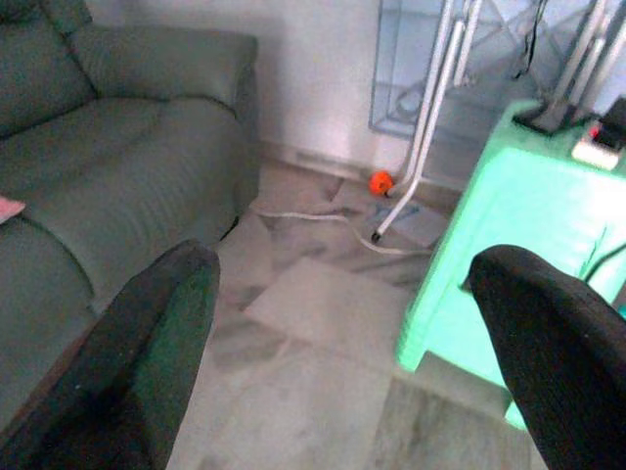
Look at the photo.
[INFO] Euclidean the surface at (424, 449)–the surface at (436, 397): 115 millimeters
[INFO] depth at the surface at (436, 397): 849 millimeters
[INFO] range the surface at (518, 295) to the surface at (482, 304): 18 millimeters
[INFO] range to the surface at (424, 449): 772 millimeters
